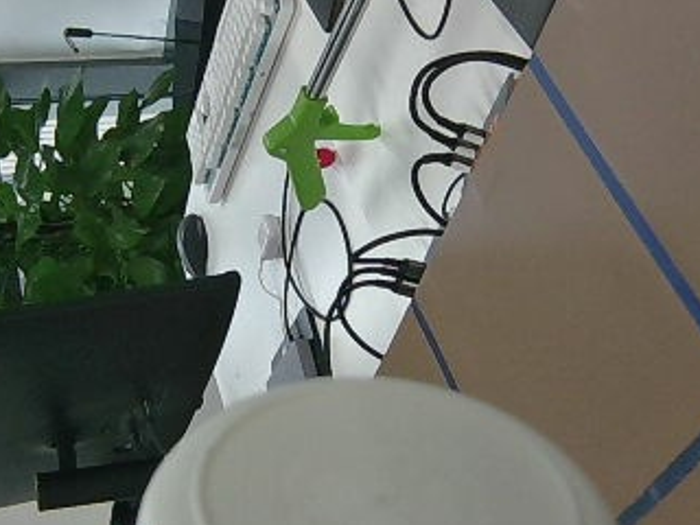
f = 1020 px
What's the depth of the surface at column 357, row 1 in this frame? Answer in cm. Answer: 82.2 centimeters
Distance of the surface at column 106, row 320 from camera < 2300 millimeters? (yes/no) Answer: yes
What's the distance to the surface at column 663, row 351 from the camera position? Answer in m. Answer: 0.542 meters
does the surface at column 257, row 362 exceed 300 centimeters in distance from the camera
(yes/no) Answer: no
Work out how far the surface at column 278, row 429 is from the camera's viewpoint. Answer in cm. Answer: 12.7 centimeters
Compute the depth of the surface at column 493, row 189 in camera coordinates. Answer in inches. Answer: 26.5 inches
